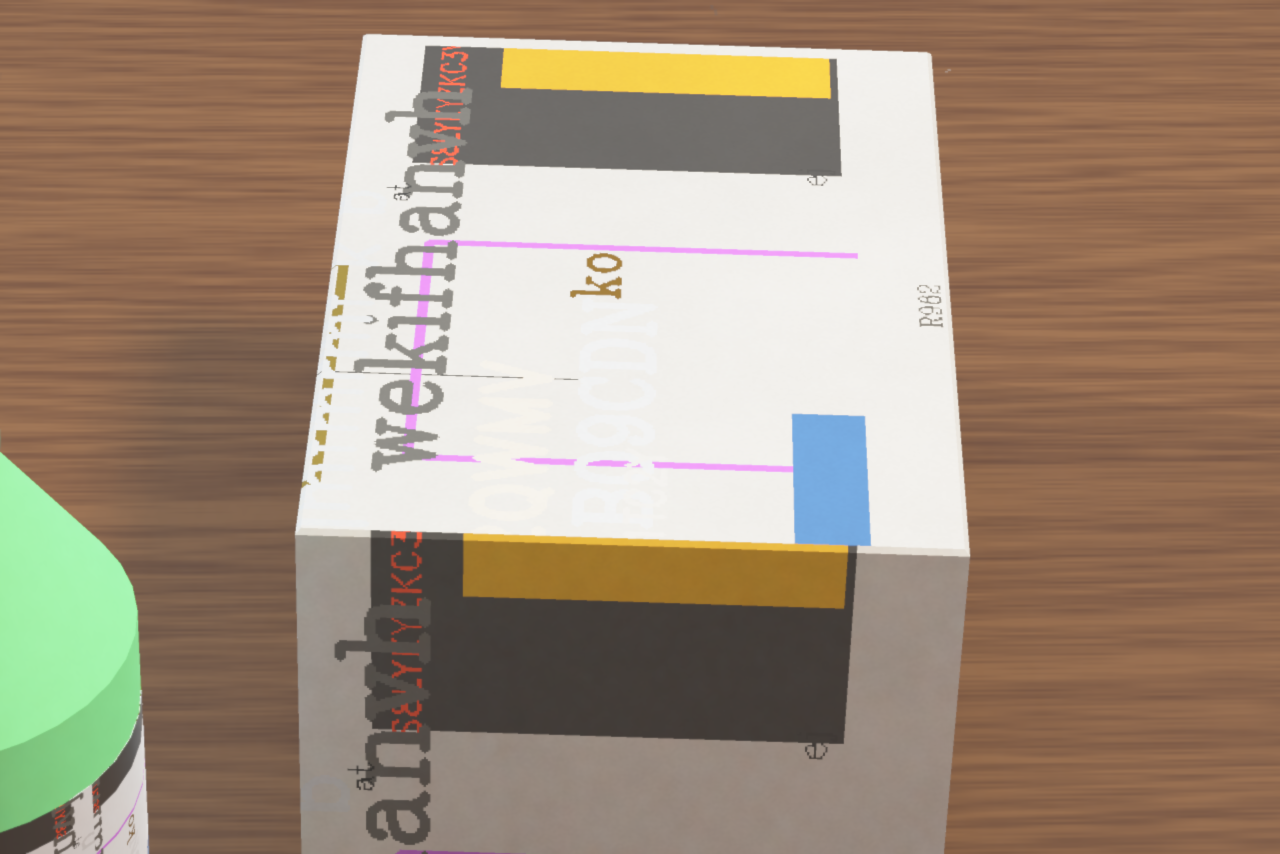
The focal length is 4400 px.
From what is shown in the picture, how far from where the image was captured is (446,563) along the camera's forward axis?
0.673 m

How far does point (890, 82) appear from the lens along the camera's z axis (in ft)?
2.580

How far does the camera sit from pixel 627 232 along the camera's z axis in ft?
2.436

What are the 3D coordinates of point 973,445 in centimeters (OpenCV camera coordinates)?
(6.2, 0.3, 81.6)

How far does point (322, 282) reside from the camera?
85.6 cm

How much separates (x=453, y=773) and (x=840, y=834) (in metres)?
0.063

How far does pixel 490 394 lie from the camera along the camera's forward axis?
70.1 cm

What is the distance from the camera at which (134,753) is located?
612mm

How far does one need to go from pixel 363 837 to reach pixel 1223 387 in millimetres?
215

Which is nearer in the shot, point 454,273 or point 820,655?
point 820,655

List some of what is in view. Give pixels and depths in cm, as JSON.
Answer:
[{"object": "box", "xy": [633, 458], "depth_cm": 68.8}]

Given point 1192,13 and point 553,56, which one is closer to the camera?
point 553,56

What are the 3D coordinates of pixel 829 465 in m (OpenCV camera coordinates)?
(0.030, 0.006, 0.688)

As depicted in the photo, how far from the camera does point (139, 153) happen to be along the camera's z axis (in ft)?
2.931

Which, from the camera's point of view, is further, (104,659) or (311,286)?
(311,286)

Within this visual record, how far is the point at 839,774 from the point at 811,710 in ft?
0.045

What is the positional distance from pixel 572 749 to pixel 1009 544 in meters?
0.128

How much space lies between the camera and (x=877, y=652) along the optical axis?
0.681 meters
